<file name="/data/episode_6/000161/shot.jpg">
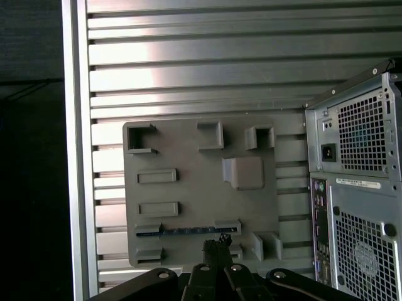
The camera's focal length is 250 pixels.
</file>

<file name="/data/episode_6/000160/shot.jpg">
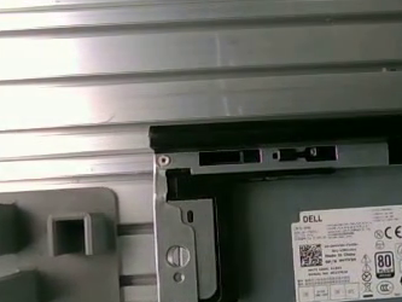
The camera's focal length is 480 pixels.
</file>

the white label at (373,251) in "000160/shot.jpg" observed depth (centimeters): 21
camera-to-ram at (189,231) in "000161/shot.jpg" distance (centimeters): 34
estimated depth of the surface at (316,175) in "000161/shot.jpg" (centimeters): 34
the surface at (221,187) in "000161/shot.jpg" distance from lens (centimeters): 36
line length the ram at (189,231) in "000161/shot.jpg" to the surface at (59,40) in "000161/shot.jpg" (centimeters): 124
